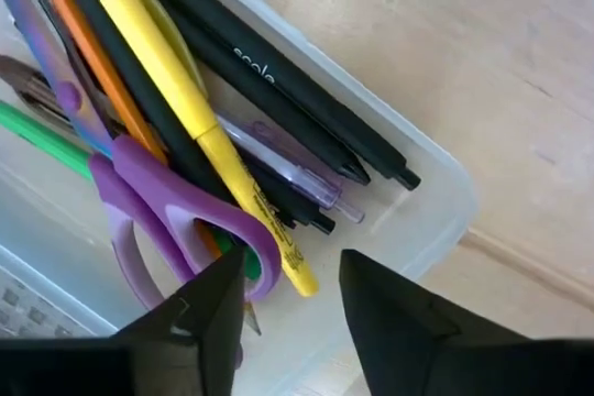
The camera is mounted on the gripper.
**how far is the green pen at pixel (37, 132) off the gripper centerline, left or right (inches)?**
4.0 in left

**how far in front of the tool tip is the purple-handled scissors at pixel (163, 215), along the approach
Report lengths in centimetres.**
1.3 cm

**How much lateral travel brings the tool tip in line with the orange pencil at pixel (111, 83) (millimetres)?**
60 mm left

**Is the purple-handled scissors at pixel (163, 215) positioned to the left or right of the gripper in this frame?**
left

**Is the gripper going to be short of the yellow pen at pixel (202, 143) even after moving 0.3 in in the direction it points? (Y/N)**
Y

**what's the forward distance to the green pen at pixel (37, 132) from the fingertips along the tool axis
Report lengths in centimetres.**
4.7 cm

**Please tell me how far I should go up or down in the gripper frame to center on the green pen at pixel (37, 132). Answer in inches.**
1.3 in up

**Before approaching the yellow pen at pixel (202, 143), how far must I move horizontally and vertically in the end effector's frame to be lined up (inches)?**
1.1 in left; 1.3 in up

